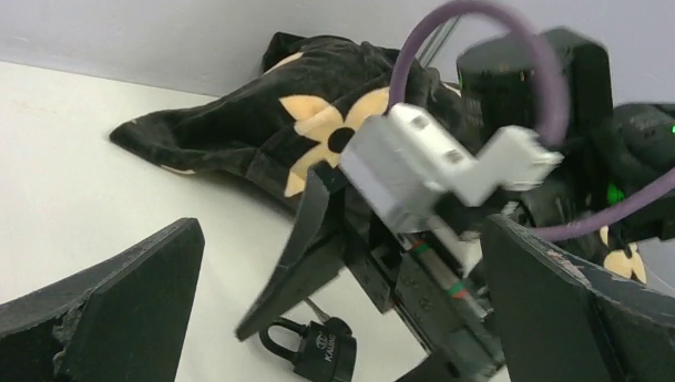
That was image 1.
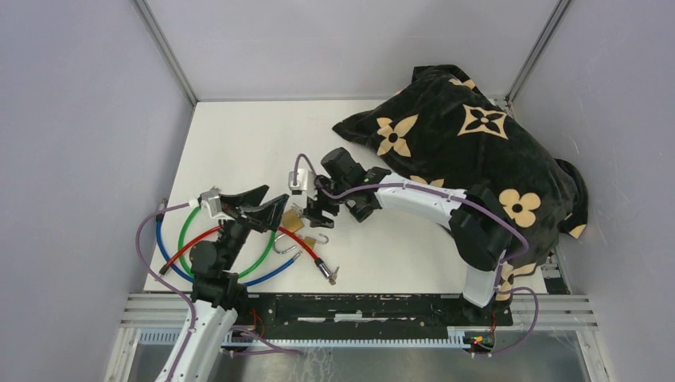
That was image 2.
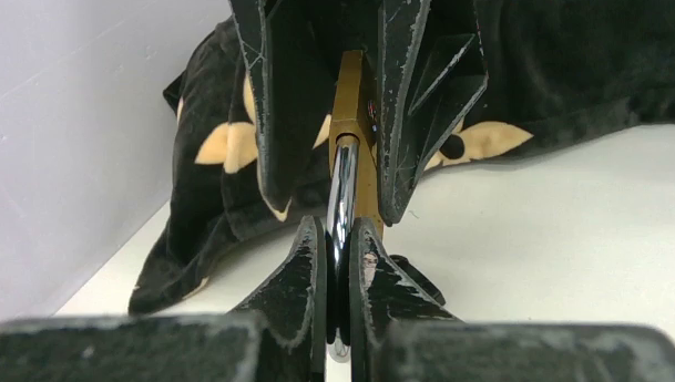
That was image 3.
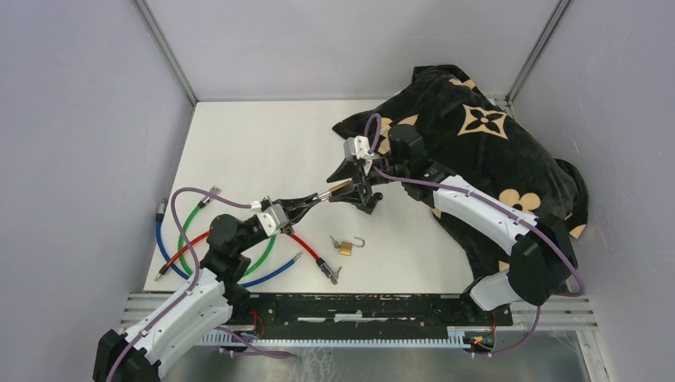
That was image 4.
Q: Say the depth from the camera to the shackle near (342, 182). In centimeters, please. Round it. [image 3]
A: ~15 cm.
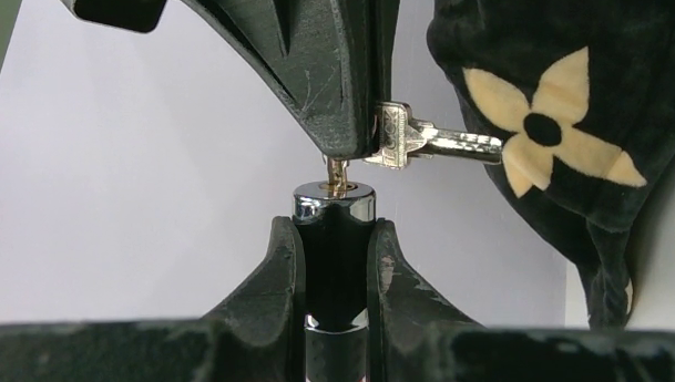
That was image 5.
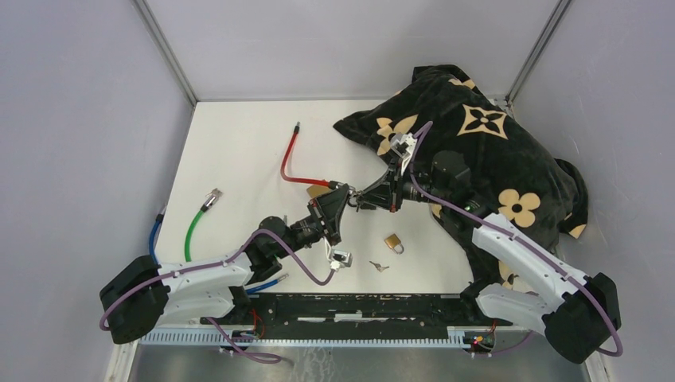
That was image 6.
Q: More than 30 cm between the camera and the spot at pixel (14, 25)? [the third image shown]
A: Yep.
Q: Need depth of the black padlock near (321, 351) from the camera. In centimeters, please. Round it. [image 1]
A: ~42 cm.
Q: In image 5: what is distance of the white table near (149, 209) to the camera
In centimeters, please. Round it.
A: ~75 cm.
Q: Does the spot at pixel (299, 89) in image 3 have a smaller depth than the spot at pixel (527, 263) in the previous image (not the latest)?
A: Yep.
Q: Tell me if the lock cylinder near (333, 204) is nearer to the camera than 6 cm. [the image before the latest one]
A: Nope.
